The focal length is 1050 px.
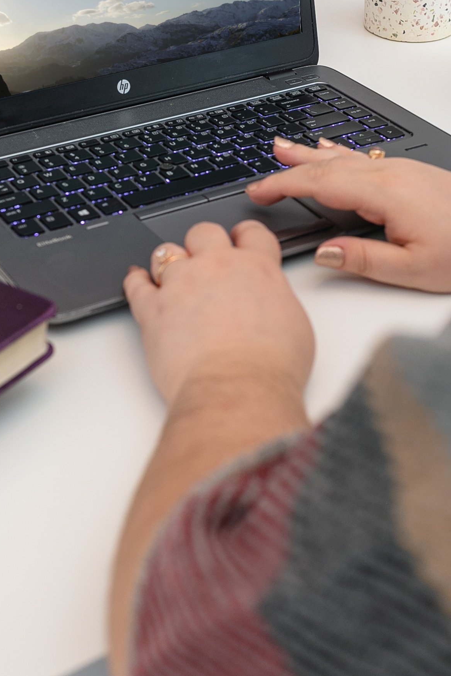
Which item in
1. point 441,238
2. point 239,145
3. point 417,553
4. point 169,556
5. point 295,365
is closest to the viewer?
point 417,553

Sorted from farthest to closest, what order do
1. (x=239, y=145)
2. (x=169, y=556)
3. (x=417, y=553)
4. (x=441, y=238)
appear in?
(x=239, y=145) > (x=441, y=238) > (x=169, y=556) > (x=417, y=553)

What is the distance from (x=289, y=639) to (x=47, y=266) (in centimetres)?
42

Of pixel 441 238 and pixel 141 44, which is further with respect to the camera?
pixel 141 44

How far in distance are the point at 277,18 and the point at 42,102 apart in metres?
0.24

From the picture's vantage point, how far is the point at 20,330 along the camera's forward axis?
55cm

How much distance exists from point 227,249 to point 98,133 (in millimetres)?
263

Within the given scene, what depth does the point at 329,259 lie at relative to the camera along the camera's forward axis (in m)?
0.68

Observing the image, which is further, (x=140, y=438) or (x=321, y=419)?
(x=140, y=438)

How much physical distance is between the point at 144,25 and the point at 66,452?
0.46 m

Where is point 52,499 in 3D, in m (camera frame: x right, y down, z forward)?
(-0.09, 0.08, 0.54)

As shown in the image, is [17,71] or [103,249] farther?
[17,71]

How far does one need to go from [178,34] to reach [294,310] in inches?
15.7

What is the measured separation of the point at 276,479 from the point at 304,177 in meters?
0.41

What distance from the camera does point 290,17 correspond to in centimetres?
96

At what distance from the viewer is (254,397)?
51cm

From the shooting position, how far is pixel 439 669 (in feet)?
0.95

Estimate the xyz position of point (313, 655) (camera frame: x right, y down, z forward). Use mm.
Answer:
(25, 92, 311)

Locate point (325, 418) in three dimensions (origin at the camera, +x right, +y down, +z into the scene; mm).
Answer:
(31, 25, 330)

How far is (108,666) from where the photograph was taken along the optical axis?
459mm

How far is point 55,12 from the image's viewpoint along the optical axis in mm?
845

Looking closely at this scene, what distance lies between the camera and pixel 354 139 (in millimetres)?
854

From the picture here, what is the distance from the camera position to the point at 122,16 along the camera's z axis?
88 centimetres
